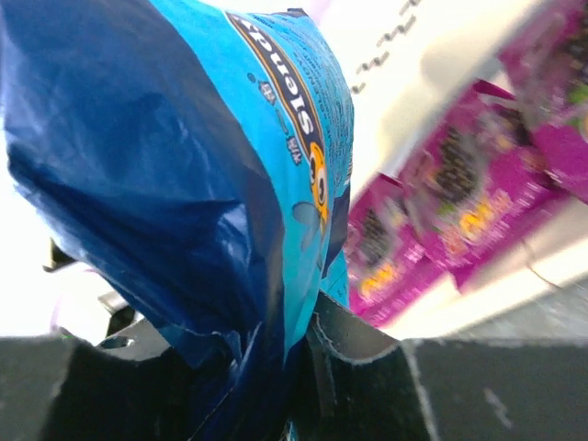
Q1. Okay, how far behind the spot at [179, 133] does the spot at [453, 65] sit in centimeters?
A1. 41.7 cm

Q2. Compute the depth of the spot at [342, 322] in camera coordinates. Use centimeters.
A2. 8.8 cm

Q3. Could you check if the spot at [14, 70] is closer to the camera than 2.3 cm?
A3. No

